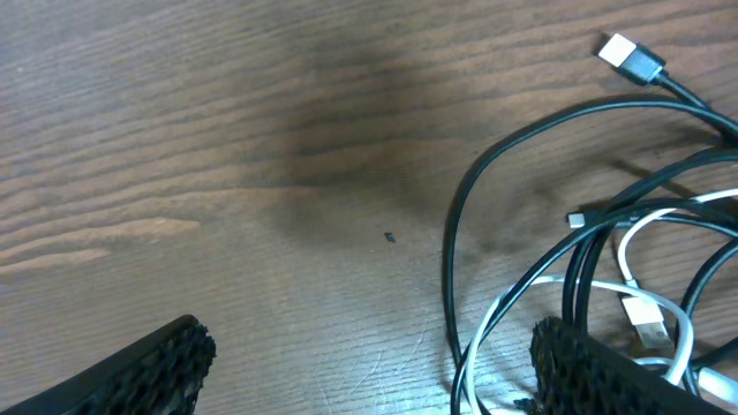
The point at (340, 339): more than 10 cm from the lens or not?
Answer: Yes
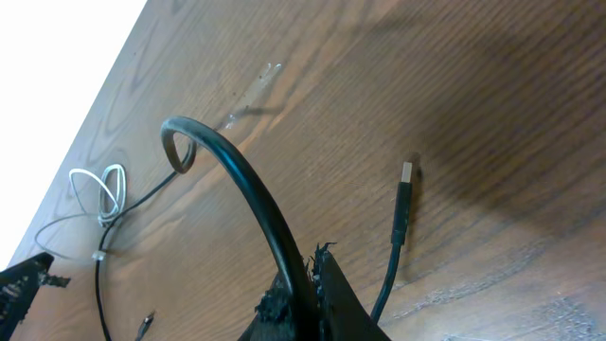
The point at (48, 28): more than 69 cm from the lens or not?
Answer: No
